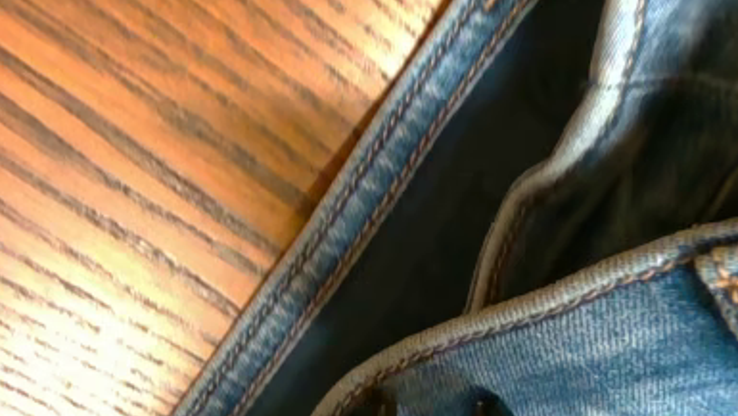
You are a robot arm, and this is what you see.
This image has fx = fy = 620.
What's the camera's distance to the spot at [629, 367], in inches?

roughly 3.3 inches

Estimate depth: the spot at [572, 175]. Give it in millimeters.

roughly 84 millimeters

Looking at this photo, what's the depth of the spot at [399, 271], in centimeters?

roughly 11.1 centimeters

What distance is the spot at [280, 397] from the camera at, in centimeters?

roughly 11.8 centimeters

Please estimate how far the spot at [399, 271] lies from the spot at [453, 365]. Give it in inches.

roughly 1.0 inches

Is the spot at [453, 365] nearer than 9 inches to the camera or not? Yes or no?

yes

